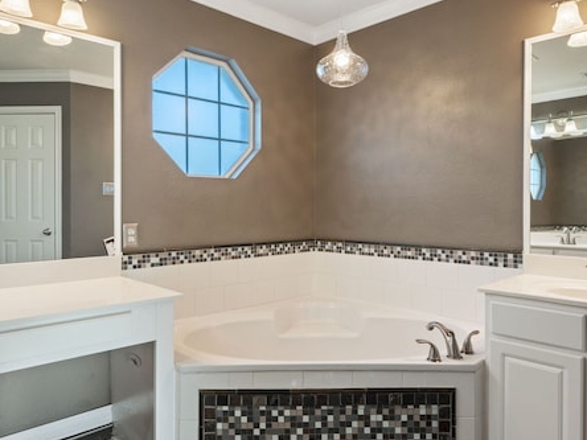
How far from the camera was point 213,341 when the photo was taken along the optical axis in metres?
2.60

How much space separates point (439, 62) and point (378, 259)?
1.30 m

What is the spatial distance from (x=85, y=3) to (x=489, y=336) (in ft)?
8.27

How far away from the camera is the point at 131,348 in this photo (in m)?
2.18

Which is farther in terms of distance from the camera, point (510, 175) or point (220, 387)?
point (510, 175)

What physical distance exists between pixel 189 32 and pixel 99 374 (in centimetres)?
200

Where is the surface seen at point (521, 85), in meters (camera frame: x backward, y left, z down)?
(-2.39, -1.22, -0.72)

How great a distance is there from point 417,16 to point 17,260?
8.57 ft

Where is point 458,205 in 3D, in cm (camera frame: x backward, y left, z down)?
(-266, -97, -9)

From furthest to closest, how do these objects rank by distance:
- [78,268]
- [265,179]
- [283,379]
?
[265,179] > [78,268] > [283,379]

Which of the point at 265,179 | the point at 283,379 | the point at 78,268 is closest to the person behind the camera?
the point at 283,379

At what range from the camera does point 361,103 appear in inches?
123

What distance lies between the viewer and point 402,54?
2887 millimetres

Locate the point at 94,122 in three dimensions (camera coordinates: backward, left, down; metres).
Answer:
(-2.33, 1.02, -0.50)

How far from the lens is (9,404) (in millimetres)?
2140

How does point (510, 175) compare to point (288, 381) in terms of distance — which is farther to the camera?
point (510, 175)

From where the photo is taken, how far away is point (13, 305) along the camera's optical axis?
178 cm

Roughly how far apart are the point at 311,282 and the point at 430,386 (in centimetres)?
152

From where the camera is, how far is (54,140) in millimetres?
2184

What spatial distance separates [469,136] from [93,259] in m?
2.17

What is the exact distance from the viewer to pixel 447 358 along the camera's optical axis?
2067 mm

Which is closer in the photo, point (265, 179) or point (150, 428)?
point (150, 428)

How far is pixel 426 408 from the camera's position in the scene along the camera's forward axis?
6.40 feet
